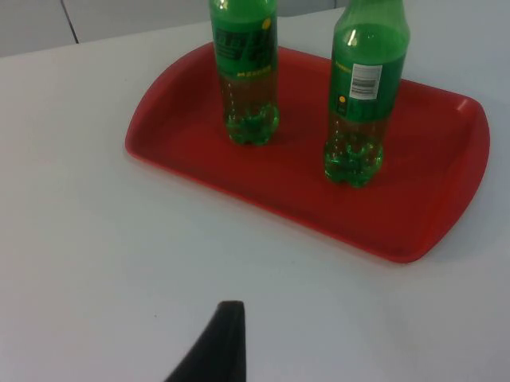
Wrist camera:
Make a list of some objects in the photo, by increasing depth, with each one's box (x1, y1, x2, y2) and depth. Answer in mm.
1. green plastic bottle: [324, 0, 410, 187]; 383 mm
2. green plastic bottle: [210, 0, 280, 145]; 439 mm
3. red tray: [126, 44, 489, 263]; 547 mm

